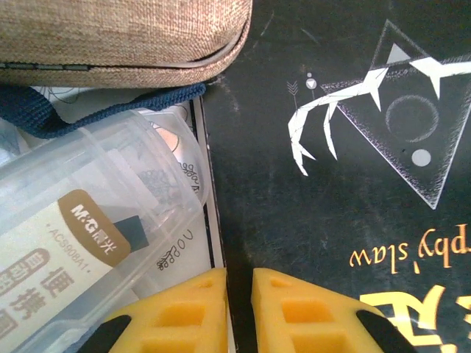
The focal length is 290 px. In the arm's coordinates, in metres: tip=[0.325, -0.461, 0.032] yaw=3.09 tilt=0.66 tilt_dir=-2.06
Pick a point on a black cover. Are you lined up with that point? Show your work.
Black cover: at (331, 184)
Going straight down, the gripper lands at: (243, 281)
Error right in the image: about 0.027 m
Error up in the image: about 0.031 m
Image right, in the arm's axes = (cos(yaw), sin(yaw)) = (cos(3.09), sin(3.09)) = (-0.999, 0.052)
Image up, in the arm's axes = (-sin(yaw), cos(yaw)) = (-0.052, -0.999)
Move = error right * image right + error up * image up = 0.027 * (-0.999, 0.052) + 0.031 * (-0.052, -0.999) = (-0.029, -0.030) m
Goal = tip + move = (0.325, -0.461) + (-0.029, -0.030) = (0.296, -0.491) m
Length of the move = sqrt((-0.029)^2 + (-0.030)^2) = 0.042 m
Lined up (within 0.02 m)? 0.042 >= 0.02, so no
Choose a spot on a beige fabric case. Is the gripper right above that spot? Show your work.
Beige fabric case: at (118, 33)
Going straight down, the gripper lands at: (243, 281)
Error right in the image: about -0.039 m
Error up in the image: about 0.067 m
Image right, in the arm's axes = (cos(yaw), sin(yaw)) = (cos(3.09), sin(3.09)) = (-0.999, 0.052)
Image up, in the arm's axes = (-sin(yaw), cos(yaw)) = (-0.052, -0.999)
Move = error right * image right + error up * image up = -0.039 * (-0.999, 0.052) + 0.067 * (-0.052, -0.999) = (0.035, -0.069) m
Goal = tip + move = (0.325, -0.461) + (0.035, -0.069) = (0.360, -0.530) m
Length of the move = sqrt(0.035^2 + (-0.069)^2) = 0.077 m
Lined up (within 0.02 m)? 0.077 >= 0.02, so no
